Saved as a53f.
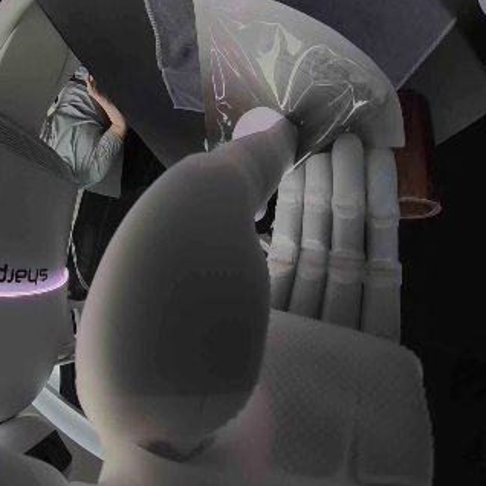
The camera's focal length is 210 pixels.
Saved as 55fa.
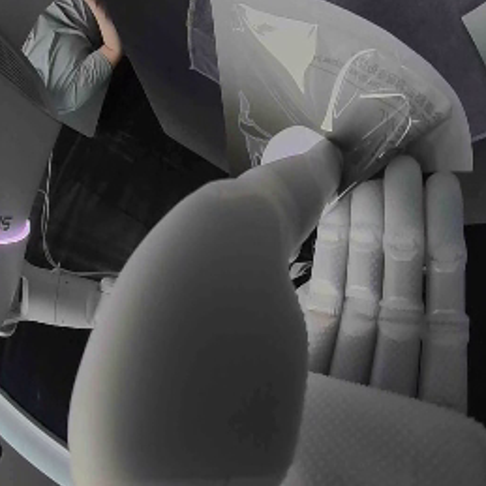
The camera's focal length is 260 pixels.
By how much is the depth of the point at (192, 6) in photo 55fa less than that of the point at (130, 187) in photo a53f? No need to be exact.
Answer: 1211 mm.
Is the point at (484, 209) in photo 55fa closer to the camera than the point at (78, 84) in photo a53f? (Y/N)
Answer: Y.
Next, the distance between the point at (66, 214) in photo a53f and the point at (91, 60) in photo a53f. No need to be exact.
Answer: Approximately 207 mm.
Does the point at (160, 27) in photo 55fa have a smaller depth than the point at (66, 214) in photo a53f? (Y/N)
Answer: N.
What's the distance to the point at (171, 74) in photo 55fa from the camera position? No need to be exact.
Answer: Approximately 418 mm.
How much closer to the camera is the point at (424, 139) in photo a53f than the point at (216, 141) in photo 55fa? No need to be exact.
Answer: 451 mm.
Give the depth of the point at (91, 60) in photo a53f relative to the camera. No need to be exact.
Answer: Approximately 228 mm.
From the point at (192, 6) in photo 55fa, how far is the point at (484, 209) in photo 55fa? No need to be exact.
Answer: Approximately 397 mm.
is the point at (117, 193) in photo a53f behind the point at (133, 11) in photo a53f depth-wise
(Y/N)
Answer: Y.
